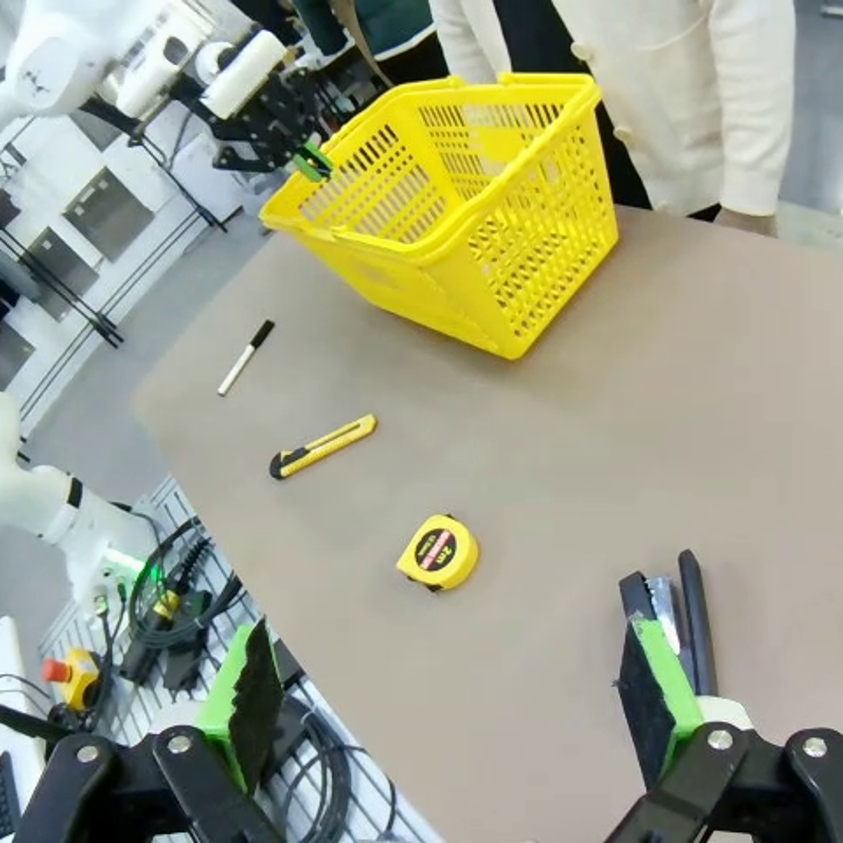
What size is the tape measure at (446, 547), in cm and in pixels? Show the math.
True size ≈ 5.6 cm
Endpoints: (424, 583), (461, 525)
Size in the image = √((461 − 424)² + (583 − 525)²) = 69 px
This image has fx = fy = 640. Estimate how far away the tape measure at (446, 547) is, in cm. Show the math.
Distance from the camera = focal length × true size ÷ size in the image = 640 × 5.6 ÷ 69 = 51.9 cm
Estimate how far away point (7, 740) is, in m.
0.850
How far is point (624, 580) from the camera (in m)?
0.420
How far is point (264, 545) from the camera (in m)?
0.667
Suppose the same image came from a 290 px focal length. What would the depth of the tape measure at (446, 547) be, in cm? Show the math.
Distance from the camera = focal length × true size ÷ size in the image = 290 × 5.6 ÷ 69 = 23.5 cm
